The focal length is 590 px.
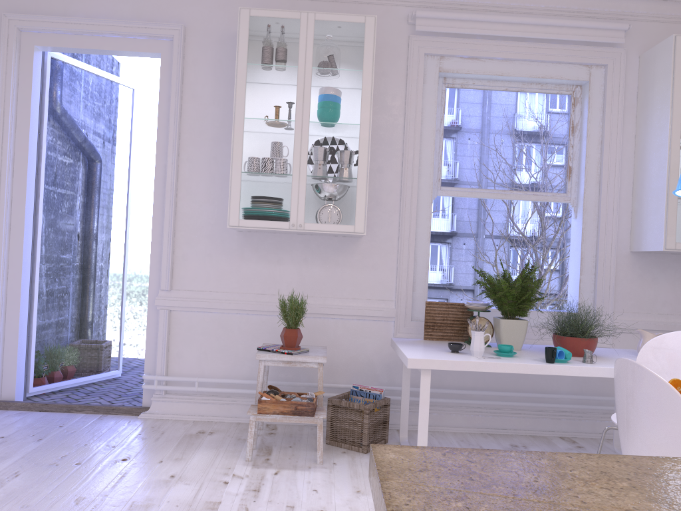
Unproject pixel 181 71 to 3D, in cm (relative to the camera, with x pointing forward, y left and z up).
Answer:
(384, 103, 120)

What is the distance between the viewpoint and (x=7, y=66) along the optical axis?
3.82 metres

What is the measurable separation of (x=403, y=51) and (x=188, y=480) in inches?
114

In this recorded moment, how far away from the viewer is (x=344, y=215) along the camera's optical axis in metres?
3.50

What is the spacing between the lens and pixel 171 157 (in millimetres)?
3846

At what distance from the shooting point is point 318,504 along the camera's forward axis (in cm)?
261

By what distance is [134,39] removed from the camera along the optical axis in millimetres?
3910

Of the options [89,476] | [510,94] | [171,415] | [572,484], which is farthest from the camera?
[510,94]

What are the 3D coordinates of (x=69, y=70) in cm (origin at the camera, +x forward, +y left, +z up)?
(427, 196, 134)

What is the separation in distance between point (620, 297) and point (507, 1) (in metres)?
2.10

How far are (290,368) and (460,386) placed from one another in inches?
44.6

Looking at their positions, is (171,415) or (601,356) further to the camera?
(171,415)

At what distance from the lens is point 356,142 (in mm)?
3497

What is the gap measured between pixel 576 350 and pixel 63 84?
3.84m

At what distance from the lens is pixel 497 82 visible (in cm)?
406

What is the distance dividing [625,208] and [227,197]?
8.70 ft

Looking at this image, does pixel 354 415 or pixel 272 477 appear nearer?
pixel 272 477

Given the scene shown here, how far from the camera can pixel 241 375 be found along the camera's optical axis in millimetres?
3871

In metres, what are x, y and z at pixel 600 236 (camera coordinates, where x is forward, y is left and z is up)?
(3.93, -1.73, 0.13)

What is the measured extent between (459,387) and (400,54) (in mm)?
2238

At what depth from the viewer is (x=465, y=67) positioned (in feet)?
13.0

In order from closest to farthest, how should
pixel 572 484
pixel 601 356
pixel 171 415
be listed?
pixel 572 484
pixel 601 356
pixel 171 415

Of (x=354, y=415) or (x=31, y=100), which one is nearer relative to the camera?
(x=354, y=415)
